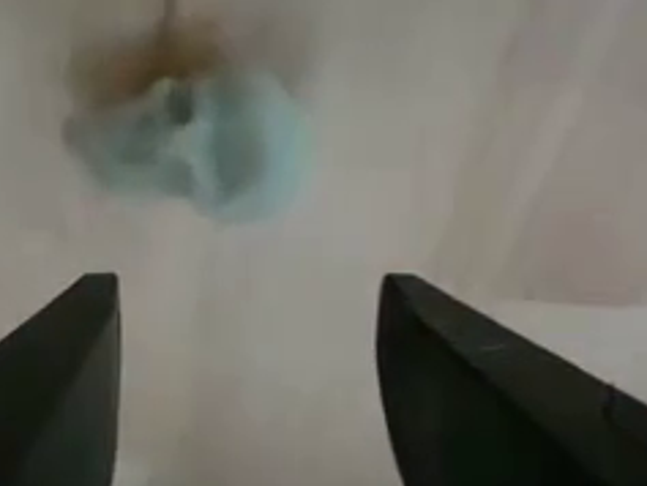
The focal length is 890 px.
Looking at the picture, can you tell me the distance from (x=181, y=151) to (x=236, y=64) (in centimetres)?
1.8

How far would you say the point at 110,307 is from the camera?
9.3 cm

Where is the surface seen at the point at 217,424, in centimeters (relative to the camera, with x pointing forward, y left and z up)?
(17.0, 2.1, -3.4)

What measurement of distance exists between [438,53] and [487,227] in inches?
1.35

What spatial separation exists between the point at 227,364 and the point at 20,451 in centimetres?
10.0

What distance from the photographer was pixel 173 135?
0.12m

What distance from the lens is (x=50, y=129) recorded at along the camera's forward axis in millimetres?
129

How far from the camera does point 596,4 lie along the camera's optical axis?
135 mm

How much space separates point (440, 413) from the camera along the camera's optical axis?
9.3cm

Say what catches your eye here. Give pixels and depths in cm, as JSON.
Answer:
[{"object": "pale beige trinket", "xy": [197, 143], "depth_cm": 11.8}]

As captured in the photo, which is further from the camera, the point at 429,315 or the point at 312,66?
the point at 312,66

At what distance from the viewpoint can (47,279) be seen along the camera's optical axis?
0.472ft

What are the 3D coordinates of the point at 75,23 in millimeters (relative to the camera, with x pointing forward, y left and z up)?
(120, 35, 31)

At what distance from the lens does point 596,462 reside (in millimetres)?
70

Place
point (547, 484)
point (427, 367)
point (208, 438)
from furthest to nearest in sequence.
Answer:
1. point (208, 438)
2. point (427, 367)
3. point (547, 484)

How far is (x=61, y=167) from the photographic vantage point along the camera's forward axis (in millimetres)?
133

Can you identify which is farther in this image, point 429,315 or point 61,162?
point 61,162

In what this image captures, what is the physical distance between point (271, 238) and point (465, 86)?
3.9cm
